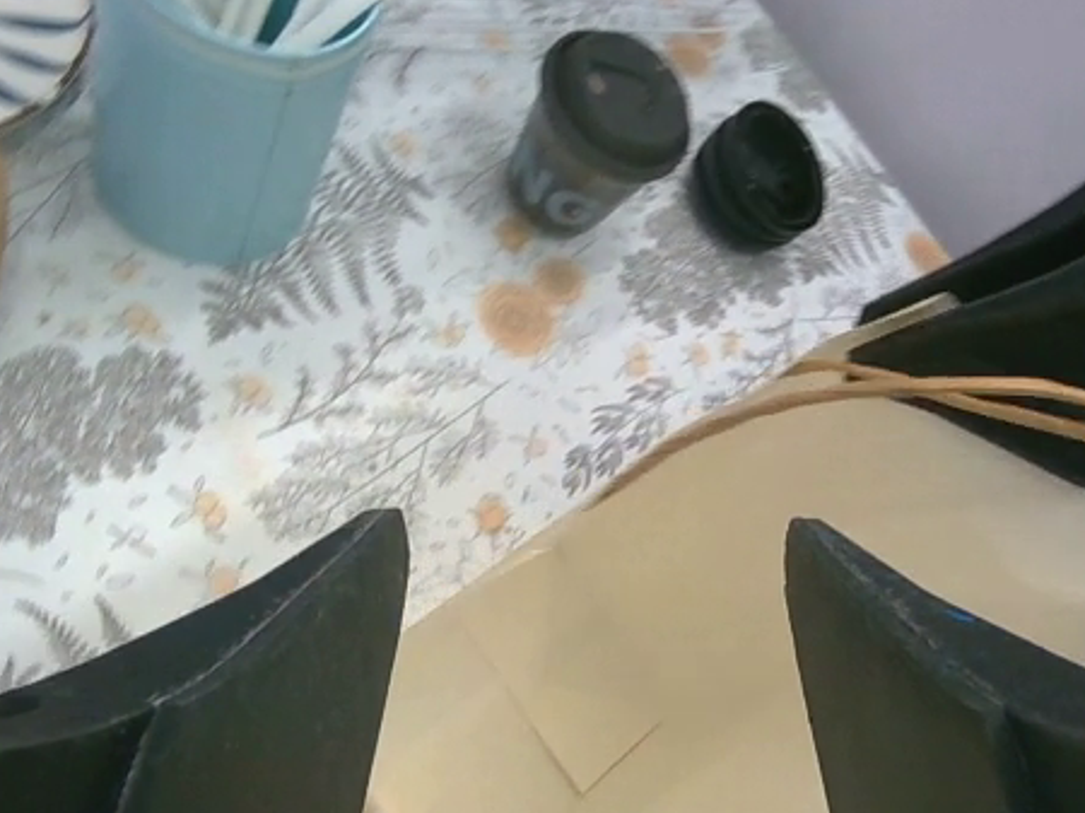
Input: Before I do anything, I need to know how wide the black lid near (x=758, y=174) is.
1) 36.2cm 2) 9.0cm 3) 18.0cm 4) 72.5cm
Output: 2
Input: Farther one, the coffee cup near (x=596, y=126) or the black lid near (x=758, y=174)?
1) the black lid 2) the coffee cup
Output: 1
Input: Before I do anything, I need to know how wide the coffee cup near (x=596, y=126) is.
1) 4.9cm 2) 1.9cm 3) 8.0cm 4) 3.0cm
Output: 3
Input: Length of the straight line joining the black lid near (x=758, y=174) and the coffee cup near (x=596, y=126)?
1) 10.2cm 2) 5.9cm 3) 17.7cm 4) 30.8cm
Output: 3
